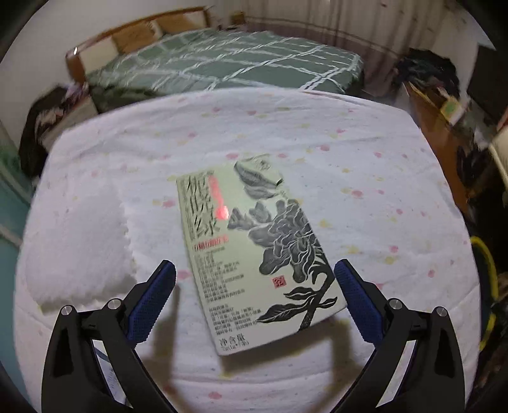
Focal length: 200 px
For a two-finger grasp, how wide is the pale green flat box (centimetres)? 6.9 centimetres.
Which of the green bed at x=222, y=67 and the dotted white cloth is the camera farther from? The green bed.
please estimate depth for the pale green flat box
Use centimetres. 9.9 centimetres.
